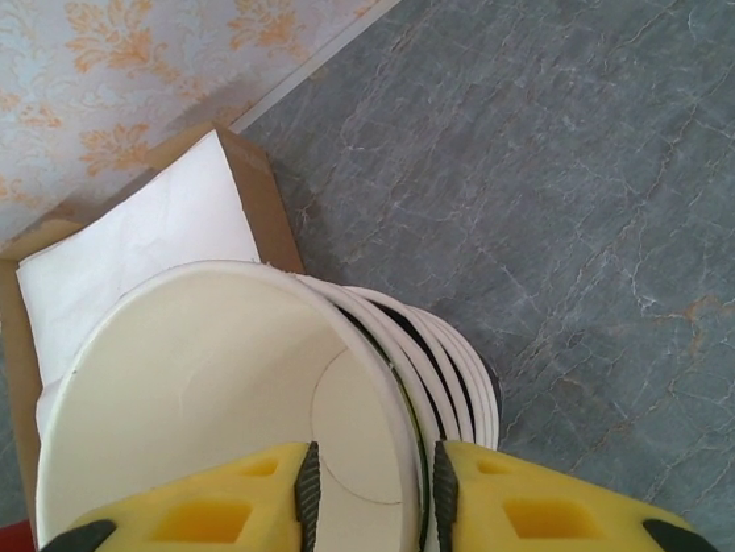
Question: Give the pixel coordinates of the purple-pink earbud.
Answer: This image doesn't seem to have a purple-pink earbud in it.

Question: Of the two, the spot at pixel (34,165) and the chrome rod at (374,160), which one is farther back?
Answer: The camera can't see the chrome rod from here.

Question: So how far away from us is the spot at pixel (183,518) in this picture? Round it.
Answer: 0.07 meters or so.

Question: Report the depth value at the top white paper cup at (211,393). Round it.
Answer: It's roughly 0.15 meters from the lens.

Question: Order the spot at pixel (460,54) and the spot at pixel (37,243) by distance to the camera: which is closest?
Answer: Looks like the spot at pixel (460,54).

